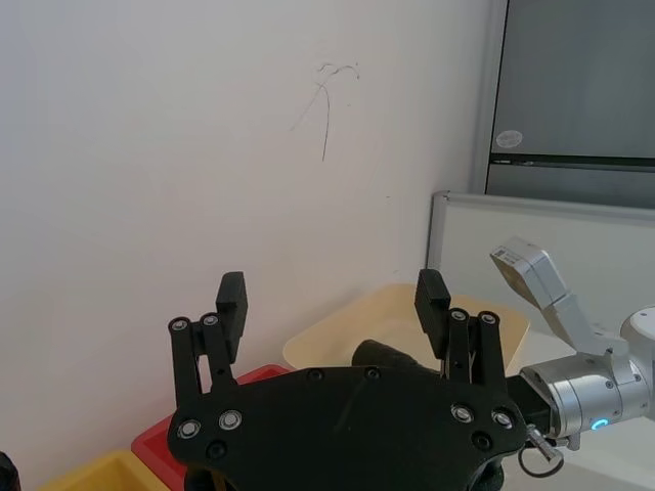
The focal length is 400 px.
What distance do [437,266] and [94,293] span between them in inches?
29.55

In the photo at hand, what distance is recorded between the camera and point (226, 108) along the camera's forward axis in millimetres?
442

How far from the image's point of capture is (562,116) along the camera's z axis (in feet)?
3.073

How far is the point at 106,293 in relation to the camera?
37.9cm

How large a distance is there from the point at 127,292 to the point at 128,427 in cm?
14.6

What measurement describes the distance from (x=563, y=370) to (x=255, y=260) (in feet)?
1.179

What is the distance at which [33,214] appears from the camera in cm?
31.9

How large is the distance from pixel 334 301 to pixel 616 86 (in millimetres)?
782

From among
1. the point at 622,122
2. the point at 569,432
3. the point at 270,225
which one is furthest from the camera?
the point at 622,122

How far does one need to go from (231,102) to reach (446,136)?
593 mm

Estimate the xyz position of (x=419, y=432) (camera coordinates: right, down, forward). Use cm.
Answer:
(2.3, 5.0, 10.4)

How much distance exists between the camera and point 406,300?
77.6 cm

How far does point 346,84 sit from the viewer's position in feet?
1.949

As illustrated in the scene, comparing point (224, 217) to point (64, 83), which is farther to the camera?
point (224, 217)

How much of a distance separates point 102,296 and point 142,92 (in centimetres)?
19.3

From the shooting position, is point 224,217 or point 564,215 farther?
point 564,215

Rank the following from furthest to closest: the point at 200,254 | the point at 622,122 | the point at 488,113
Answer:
the point at 488,113
the point at 622,122
the point at 200,254

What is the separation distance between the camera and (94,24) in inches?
12.81

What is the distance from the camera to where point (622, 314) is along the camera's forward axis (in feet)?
2.500

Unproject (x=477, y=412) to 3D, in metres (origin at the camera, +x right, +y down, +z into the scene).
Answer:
(0.040, 0.047, 0.109)

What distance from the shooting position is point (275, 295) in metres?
0.573

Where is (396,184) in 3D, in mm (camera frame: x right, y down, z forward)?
(129, -105, 773)
